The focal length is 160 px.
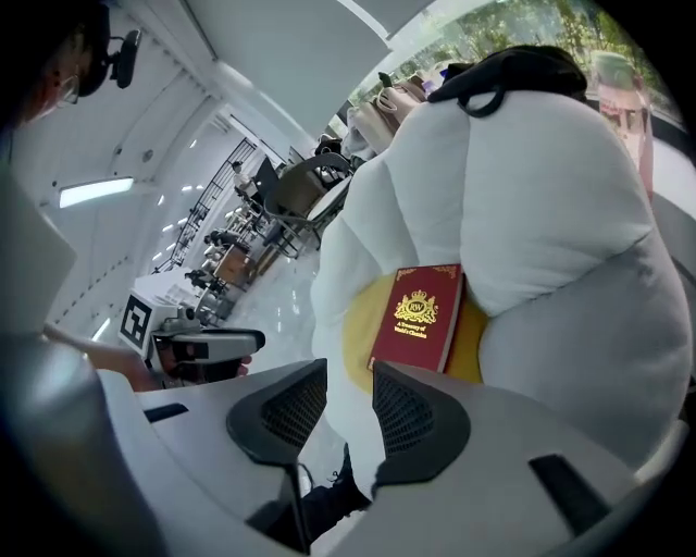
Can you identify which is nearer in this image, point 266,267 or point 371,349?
point 371,349

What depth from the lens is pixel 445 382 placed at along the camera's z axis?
6.8 centimetres

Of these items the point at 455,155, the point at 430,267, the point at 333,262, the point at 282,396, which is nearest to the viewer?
the point at 282,396

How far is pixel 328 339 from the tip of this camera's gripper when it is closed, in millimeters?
494

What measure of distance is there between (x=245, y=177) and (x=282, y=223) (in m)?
2.700

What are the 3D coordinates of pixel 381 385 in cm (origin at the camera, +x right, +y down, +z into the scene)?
(2.0, 6.7, 9.4)

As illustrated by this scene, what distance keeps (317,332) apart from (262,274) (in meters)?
2.537

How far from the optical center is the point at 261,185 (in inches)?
58.12

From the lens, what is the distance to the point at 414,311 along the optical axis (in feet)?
1.104

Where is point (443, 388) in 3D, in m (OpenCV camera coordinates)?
(0.044, 0.051, 0.063)

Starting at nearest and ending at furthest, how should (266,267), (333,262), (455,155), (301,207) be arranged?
(455,155)
(333,262)
(301,207)
(266,267)

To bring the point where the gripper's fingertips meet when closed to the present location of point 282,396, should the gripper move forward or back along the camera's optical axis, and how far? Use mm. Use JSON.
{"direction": "back", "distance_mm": 45}

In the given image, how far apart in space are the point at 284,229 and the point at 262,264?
5.628ft

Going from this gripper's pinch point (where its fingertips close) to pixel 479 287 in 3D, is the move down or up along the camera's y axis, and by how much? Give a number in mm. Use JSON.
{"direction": "up", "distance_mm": 39}

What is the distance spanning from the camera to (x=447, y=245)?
0.304 metres

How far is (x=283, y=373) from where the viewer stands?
0.082m

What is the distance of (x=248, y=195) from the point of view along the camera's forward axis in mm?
2958

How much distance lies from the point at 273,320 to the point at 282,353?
1.480ft

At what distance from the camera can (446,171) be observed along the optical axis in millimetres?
215

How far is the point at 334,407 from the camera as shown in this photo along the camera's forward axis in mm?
414

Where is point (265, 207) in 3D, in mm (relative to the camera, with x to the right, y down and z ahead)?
(-466, -408, 818)

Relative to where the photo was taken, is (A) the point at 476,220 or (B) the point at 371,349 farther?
(B) the point at 371,349

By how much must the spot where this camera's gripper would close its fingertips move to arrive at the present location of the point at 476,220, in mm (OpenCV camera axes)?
(200, -144, 98)

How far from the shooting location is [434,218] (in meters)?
0.295

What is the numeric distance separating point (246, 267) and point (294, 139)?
2.348 metres

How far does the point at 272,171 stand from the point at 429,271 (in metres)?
1.636

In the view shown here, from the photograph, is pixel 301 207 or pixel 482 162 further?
pixel 301 207
